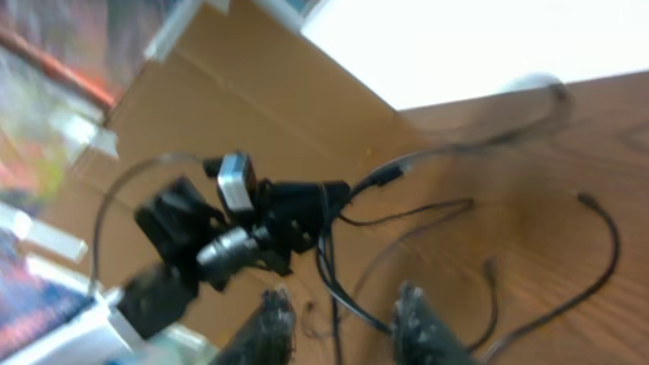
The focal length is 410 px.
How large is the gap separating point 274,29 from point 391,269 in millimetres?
680

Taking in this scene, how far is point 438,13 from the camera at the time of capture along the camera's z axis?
26.31 inches

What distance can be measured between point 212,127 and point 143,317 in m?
0.665

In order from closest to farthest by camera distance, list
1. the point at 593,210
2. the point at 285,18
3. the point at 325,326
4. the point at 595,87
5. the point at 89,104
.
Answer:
the point at 593,210
the point at 595,87
the point at 325,326
the point at 89,104
the point at 285,18

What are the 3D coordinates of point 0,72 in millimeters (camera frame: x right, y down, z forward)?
(-712, -243, 900)

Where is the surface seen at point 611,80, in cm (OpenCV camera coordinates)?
(40.0, -14.1, 55.3)

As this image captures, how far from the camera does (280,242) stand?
1.380 feet

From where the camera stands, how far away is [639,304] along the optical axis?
14.62 inches

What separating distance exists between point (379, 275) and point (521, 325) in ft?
1.068

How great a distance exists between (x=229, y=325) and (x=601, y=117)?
95.5cm

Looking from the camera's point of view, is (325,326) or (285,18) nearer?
(325,326)

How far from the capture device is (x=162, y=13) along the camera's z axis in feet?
3.223

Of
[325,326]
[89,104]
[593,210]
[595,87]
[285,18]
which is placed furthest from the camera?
[285,18]

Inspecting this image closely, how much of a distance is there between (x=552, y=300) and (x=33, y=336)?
1.093 meters

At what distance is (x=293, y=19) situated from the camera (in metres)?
1.059

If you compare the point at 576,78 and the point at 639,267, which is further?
the point at 576,78

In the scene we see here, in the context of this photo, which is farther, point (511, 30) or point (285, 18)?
point (285, 18)

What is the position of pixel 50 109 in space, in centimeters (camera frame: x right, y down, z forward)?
(-62.5, -16.6, 93.3)

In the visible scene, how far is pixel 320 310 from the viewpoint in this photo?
87.9 cm

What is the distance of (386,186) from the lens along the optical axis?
0.951 metres

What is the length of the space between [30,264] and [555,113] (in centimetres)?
112.0

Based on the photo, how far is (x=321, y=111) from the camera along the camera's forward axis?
1.105m

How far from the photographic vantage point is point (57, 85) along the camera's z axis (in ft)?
3.064
